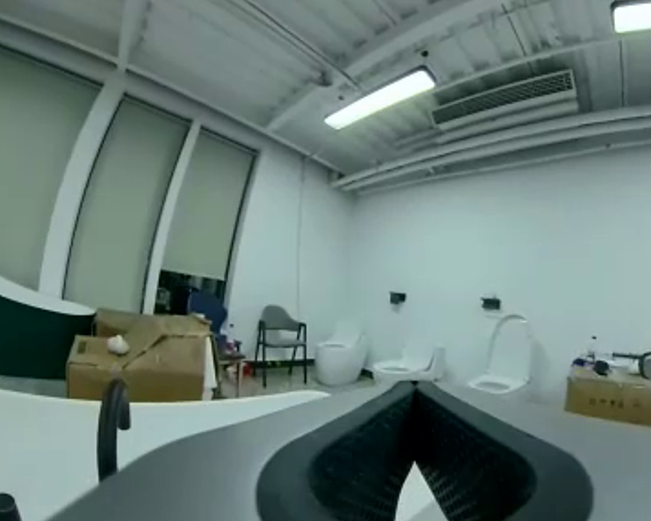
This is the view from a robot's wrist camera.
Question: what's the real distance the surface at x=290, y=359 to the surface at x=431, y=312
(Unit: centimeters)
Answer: Somewhere around 187 cm.

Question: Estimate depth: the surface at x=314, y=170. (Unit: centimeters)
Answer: The camera is 398 cm from the surface at x=314, y=170.

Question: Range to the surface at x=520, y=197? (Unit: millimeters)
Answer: I'd estimate 2227 mm.

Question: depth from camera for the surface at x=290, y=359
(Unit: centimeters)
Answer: About 352 cm.

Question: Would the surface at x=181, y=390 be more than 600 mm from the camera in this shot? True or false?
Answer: true

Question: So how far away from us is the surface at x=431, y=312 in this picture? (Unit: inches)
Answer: 114 in.

